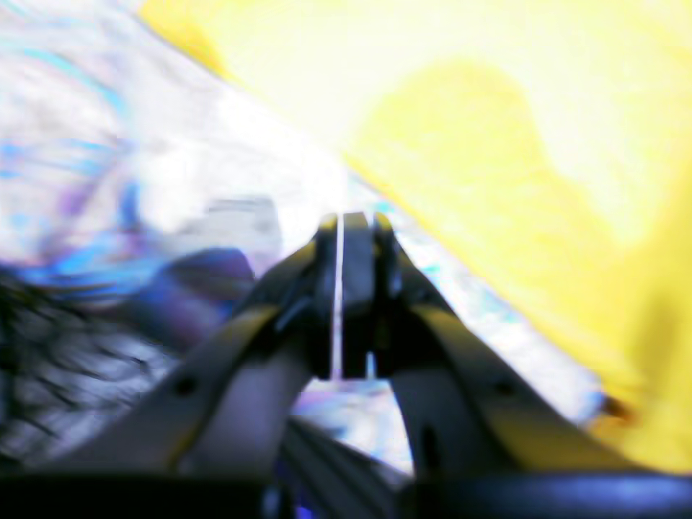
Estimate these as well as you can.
i need the depth for the point at (89, 223) around 148mm
How far away from the viewer does the yellow cloth at pixel (533, 179) sit? around 273mm
Which is nearest the camera out of the point at (470, 75) and the point at (459, 383)? the point at (459, 383)
What distance separates the point at (522, 406) from the camera? around 59mm
Please report how much more distance separates the camera from the point at (550, 86) than from the point at (419, 140). around 61mm
